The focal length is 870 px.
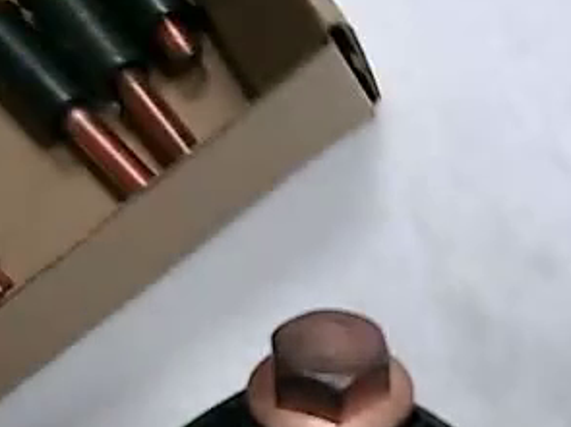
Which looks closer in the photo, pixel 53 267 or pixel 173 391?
pixel 53 267

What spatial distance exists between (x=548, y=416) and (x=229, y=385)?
0.284ft

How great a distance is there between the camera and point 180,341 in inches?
9.70

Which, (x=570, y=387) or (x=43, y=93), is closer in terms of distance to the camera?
(x=570, y=387)

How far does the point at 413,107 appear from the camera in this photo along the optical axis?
0.24 m

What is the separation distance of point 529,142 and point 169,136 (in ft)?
0.32

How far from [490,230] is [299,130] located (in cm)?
5.7

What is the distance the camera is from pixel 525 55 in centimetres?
23.4

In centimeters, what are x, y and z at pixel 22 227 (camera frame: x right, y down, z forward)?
(-7.5, 0.4, 26.0)

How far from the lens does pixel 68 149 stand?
0.26 metres

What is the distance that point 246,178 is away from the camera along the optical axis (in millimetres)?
227

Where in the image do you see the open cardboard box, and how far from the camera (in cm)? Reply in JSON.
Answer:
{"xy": [117, 275], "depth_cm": 22.8}

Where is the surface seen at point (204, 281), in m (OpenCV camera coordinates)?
(-0.023, 0.019, 0.248)

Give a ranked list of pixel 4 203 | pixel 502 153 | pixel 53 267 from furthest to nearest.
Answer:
pixel 4 203 > pixel 502 153 > pixel 53 267

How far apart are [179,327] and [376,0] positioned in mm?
106

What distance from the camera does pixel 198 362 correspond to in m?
0.24

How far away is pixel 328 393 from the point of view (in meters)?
0.12

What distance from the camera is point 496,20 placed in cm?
23.7
